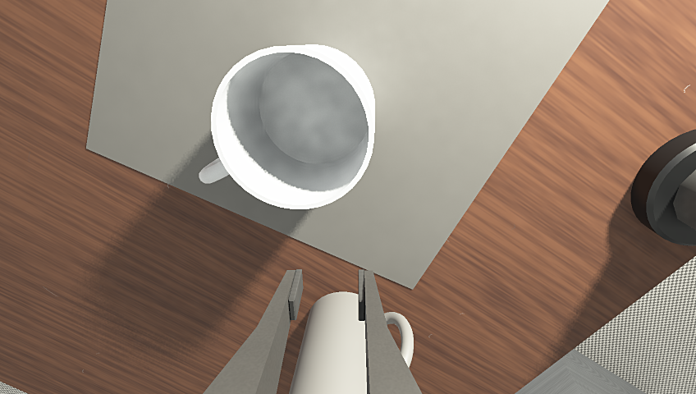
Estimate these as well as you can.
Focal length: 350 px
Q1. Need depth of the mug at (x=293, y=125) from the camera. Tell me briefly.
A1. Somewhere near 27.6cm.

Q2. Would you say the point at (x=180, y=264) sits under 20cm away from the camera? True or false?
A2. False.

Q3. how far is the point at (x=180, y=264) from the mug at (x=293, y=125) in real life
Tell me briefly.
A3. About 18.4cm apart.

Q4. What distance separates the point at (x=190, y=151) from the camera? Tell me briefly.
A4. It's about 29.6cm away.

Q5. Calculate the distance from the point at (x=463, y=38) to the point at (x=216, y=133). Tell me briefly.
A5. That's roughly 17.7cm.

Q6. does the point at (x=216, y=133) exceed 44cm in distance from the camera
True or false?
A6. False.

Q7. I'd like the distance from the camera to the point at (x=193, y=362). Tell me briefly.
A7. 39.8cm or so.

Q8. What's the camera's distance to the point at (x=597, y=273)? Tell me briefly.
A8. Around 31.3cm.

